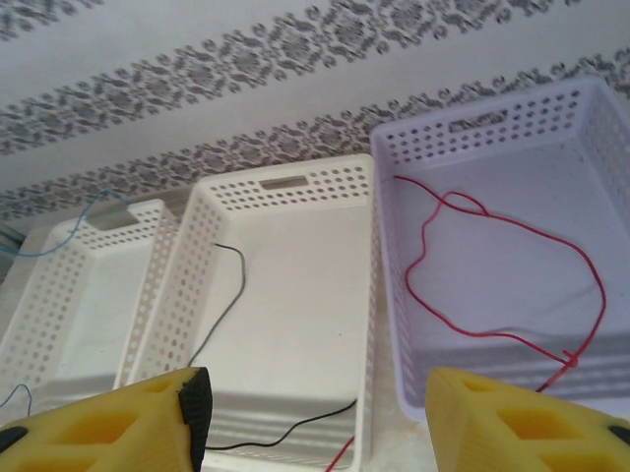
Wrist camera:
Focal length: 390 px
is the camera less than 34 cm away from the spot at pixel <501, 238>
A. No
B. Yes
A.
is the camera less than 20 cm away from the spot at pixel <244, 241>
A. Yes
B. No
B.
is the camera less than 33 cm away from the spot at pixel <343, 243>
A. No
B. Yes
A.
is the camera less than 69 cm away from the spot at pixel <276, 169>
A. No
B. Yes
B.
